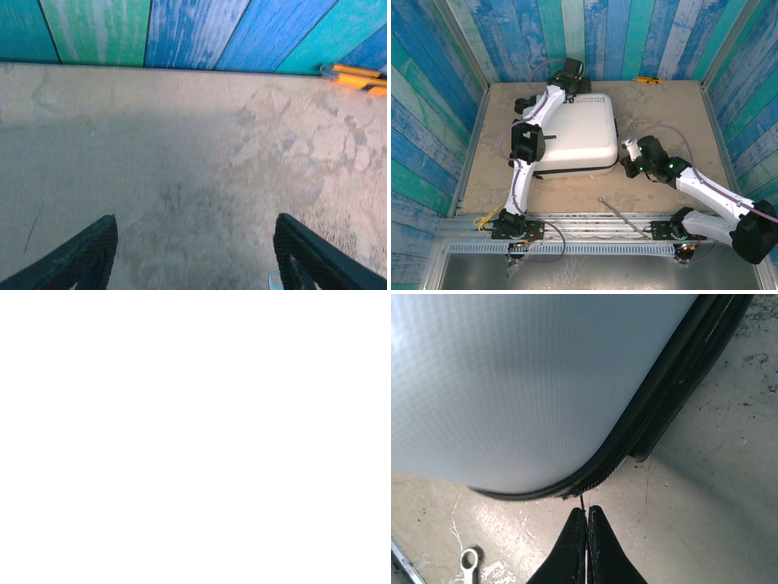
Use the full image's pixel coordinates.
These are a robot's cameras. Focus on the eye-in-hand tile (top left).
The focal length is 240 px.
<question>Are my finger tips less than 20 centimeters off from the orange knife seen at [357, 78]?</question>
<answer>No</answer>
